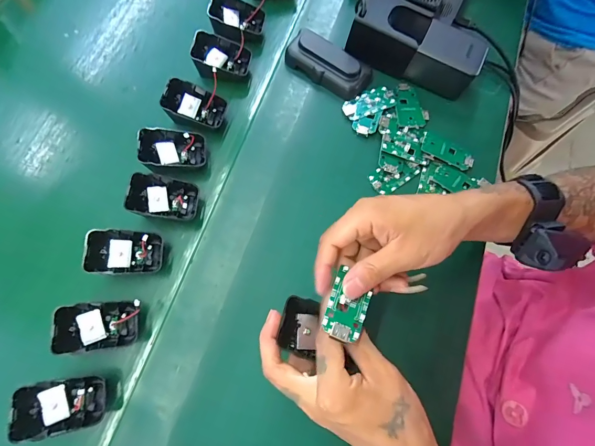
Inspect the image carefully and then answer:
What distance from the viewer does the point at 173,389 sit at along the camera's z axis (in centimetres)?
31.1

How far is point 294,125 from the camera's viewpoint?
40.1cm

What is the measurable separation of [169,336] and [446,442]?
0.27m

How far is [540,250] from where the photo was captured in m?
0.28

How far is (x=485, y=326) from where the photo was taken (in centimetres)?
40.0

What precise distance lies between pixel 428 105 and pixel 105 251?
40.7 cm

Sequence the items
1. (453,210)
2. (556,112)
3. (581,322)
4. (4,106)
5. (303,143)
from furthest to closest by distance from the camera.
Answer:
(556,112), (4,106), (303,143), (581,322), (453,210)

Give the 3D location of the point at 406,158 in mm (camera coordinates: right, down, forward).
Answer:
(127, -75, 390)

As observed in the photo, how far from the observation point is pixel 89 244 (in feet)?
1.06

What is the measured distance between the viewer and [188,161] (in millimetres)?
377

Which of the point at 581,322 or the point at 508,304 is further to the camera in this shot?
the point at 508,304

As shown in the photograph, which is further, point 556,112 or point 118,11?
point 556,112

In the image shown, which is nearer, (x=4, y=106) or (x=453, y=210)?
(x=453, y=210)

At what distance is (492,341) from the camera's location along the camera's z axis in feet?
1.26

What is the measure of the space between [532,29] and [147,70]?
2.067 feet

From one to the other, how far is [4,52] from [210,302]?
0.46 m

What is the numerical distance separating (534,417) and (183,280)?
0.37 metres

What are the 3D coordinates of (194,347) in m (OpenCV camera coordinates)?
(-0.100, 0.120, 0.322)

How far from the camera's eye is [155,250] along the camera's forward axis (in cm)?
35.3

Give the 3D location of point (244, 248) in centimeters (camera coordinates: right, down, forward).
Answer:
(-5.6, 2.8, 35.6)

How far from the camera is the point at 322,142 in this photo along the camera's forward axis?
0.40 meters

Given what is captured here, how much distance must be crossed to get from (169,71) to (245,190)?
20.1 centimetres

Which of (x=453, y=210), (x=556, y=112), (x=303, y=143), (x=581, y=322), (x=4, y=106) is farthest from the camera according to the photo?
(x=556, y=112)
